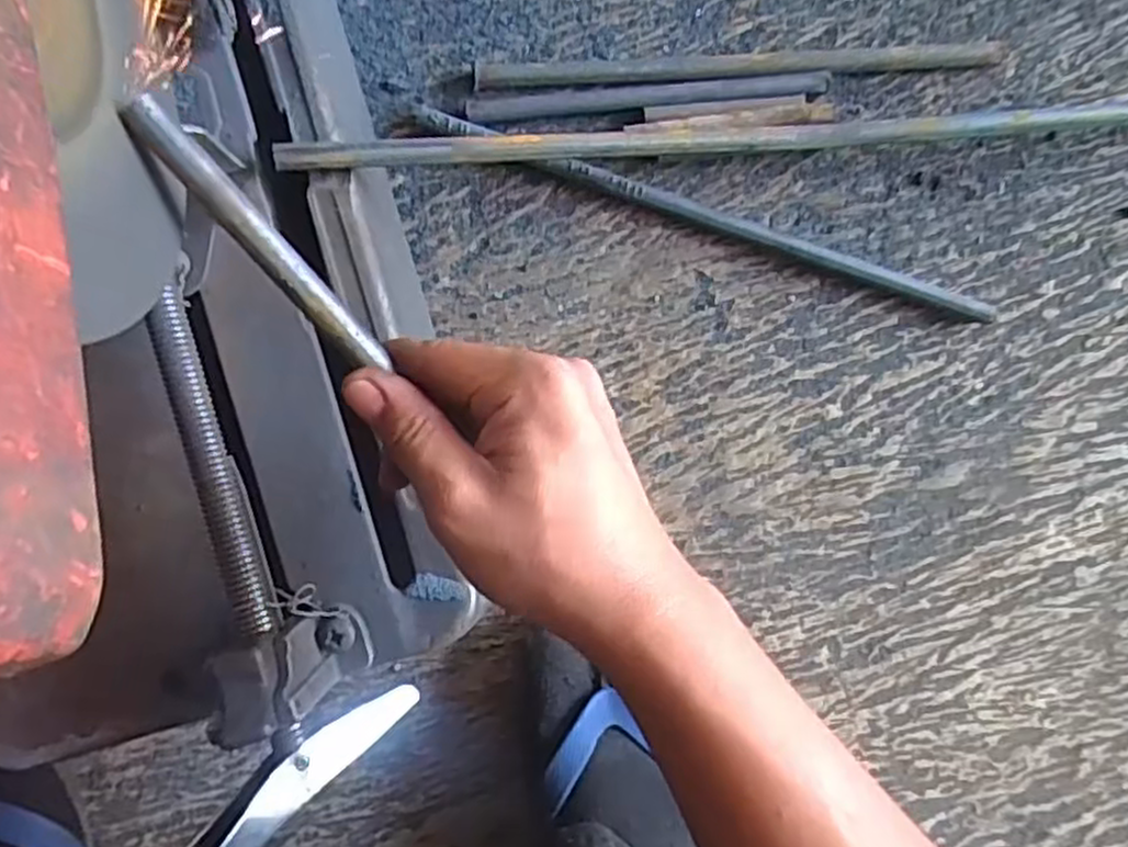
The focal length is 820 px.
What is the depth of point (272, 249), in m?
0.25
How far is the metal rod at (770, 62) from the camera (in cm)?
44.9
